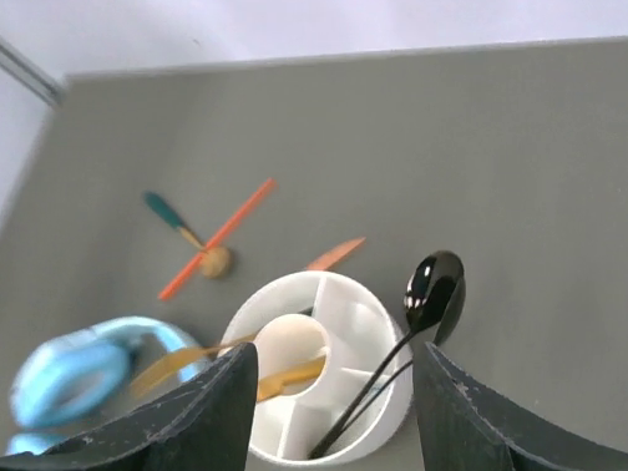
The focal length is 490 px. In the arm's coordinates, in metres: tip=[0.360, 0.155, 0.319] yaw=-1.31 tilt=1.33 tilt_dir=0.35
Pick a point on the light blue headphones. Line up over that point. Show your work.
Light blue headphones: pixel (76, 369)
Spot straight below the gripper: (456, 456)
Error right in the image ≈ -0.344 m
Error up in the image ≈ 0.083 m
Image right, in the arm's axes = (cos(yaw), sin(yaw)) = (cos(-1.31), sin(-1.31)) = (0.258, -0.966)
Image up, in the arm's axes = (-sin(yaw), cos(yaw)) = (0.966, 0.258)
Move = error right * image right + error up * image up = -0.344 * (0.258, -0.966) + 0.083 * (0.966, 0.258) = (-0.009, 0.354) m
Target = tip + move = (0.360, 0.155) + (-0.009, 0.354) = (0.351, 0.509) m
Length of the move = sqrt((-0.009)^2 + 0.354^2) = 0.354 m
Lined up before moving (within 0.02 m)? 0.354 >= 0.02, so no
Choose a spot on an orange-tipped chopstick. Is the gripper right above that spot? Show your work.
Orange-tipped chopstick: pixel (267, 187)
Spot straight below the gripper: (456, 456)
Error right in the image ≈ -0.184 m
Error up in the image ≈ 0.298 m
Image right, in the arm's axes = (cos(yaw), sin(yaw)) = (cos(-1.31), sin(-1.31)) = (0.258, -0.966)
Image up, in the arm's axes = (-sin(yaw), cos(yaw)) = (0.966, 0.258)
Move = error right * image right + error up * image up = -0.184 * (0.258, -0.966) + 0.298 * (0.966, 0.258) = (0.240, 0.255) m
Target = tip + move = (0.360, 0.155) + (0.240, 0.255) = (0.600, 0.410) m
Length of the move = sqrt(0.240^2 + 0.255^2) = 0.350 m
Lined up (within 0.02 m)? 0.350 >= 0.02, so no
